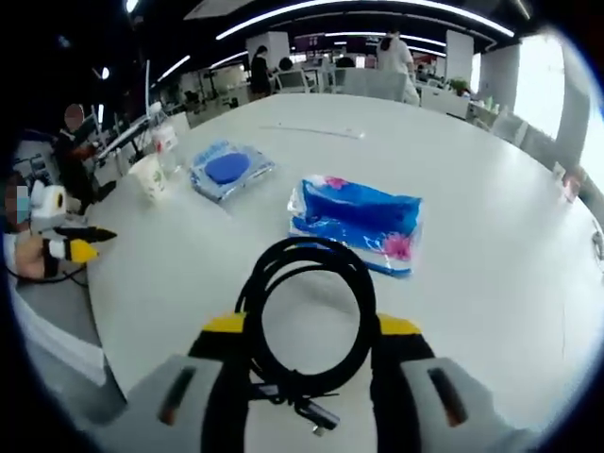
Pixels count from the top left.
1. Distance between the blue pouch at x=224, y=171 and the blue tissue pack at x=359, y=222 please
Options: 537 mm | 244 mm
244 mm
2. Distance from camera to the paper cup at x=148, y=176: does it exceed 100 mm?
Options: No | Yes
Yes
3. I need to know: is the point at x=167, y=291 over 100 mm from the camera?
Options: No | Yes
Yes
